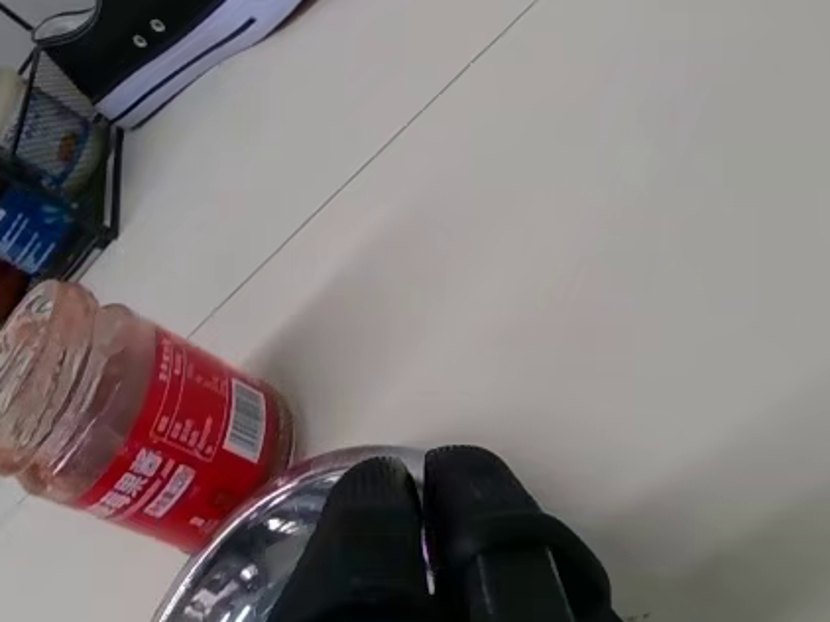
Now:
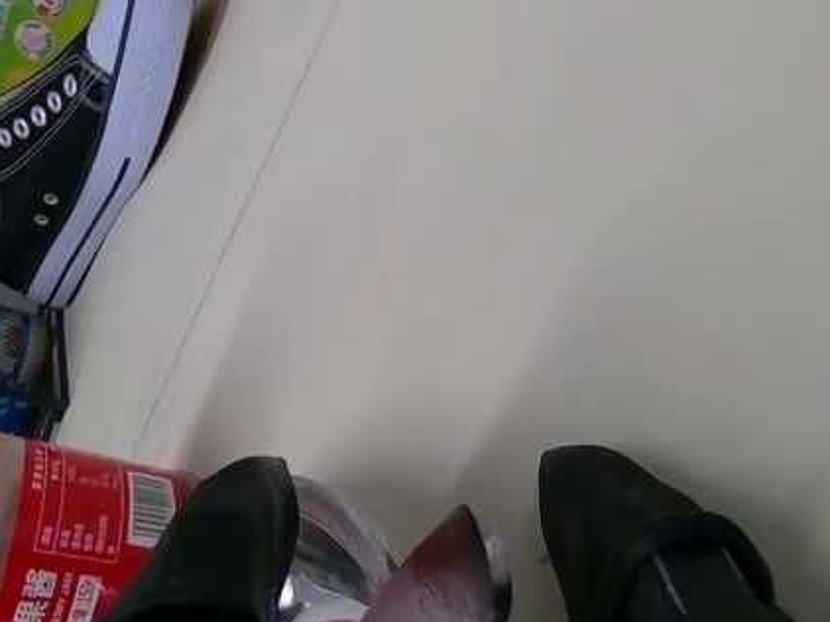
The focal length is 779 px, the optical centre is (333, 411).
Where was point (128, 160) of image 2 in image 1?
[254, 20]
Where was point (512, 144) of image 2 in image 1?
[698, 260]
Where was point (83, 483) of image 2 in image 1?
[198, 382]
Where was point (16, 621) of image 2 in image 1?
[117, 487]
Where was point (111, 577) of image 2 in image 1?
[203, 474]
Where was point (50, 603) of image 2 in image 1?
[148, 480]
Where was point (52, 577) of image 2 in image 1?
[157, 460]
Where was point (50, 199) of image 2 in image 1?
[156, 25]
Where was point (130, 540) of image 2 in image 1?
[226, 445]
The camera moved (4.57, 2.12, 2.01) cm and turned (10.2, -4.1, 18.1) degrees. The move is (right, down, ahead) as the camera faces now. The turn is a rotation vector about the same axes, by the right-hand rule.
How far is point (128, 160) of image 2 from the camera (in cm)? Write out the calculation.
Match in image 1: (254, 20)
Lens distortion: small
Without the rotation = (254, 20) rotated by (-10.2, 4.1, -18.1) degrees = (225, 213)
Disparity in x = 225 − 128 = 97 px
Pixels from centre = 225 − 333 = -108 px
Depth = (focal length × move right − pixels from centre × move ahead) / disparity = (779 × 4.57 − (-108) × 2.01) / 97 = (3560.03 − (-217.08)) / 97 = 3777.11 / 97 = 38.9 cm
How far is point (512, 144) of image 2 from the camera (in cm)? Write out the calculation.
Match in image 1: (698, 260)
Lens distortion: small
Without the rotation = (698, 260) rotated by (-10.2, 4.1, -18.1) degrees = (710, 281)
Disparity in x = 710 − 512 = 198 px
Pixels from centre = 710 − 333 = 377 px
Depth = (focal length × move right − pixels from centre × move ahead) / disparity = (779 × 4.57 − 377 × 2.01) / 198 = (3560.03 − 757.77) / 198 = 2802.26 / 198 = 14.2 cm
